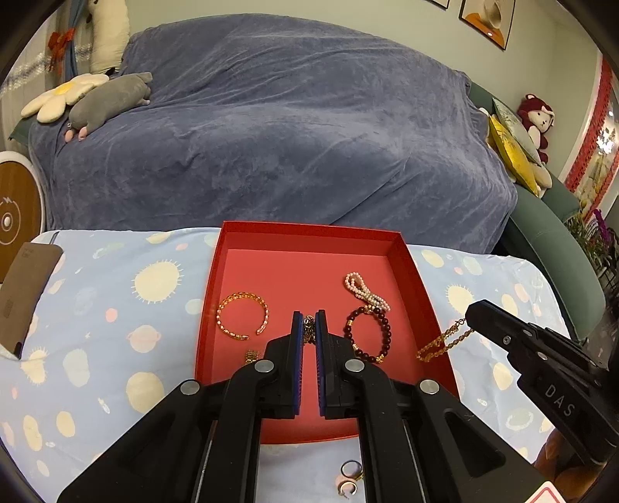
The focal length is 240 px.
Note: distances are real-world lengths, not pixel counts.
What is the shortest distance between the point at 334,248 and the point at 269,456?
0.27m

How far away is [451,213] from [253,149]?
29.73 inches

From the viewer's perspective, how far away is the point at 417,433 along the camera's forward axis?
5.5 centimetres

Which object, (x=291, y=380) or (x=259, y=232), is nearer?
(x=291, y=380)

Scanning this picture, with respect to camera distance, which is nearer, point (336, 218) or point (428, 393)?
point (428, 393)

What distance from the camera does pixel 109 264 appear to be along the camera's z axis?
251mm

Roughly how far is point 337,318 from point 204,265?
0.18 m

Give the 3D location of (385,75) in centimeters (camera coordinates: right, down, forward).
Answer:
(36.4, -90.4, 87.4)

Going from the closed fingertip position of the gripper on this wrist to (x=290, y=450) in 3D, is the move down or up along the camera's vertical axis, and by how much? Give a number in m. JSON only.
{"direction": "down", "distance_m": 0.140}

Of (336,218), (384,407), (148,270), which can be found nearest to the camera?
(384,407)

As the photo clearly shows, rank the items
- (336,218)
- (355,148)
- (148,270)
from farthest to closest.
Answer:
1. (336,218)
2. (355,148)
3. (148,270)

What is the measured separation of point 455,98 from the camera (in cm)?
96.5

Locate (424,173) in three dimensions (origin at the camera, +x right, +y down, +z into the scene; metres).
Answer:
(0.400, -0.302, 0.737)

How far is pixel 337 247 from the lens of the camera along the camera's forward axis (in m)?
0.33

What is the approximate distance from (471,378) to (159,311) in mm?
401

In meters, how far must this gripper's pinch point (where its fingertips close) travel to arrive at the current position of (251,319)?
0.14

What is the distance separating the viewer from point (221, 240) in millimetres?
272

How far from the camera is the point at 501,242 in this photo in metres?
0.92

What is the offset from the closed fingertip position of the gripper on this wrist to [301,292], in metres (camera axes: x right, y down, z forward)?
(-0.011, 0.005, 0.157)

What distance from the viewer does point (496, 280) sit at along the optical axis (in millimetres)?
376

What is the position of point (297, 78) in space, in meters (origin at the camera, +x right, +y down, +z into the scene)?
(-0.056, -0.768, 0.804)

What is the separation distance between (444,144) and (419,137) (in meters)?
0.14

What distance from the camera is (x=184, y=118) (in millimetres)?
643

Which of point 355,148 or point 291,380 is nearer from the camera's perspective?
point 291,380

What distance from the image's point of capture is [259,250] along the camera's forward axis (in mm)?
319

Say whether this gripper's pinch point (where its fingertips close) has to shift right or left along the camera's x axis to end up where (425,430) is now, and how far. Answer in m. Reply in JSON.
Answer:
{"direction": "right", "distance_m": 0.034}

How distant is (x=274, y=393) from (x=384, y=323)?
0.731 feet
